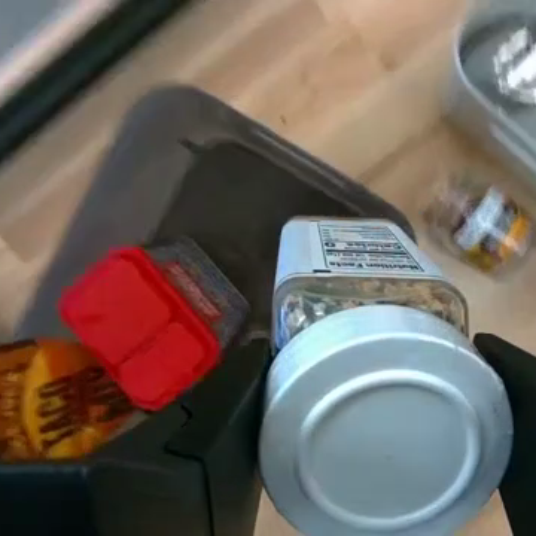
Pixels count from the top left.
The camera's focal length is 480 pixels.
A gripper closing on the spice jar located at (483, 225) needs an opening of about 0.038m.
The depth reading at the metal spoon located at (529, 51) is 0.237m.
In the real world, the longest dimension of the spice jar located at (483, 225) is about 0.056m.
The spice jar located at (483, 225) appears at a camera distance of 0.242m.
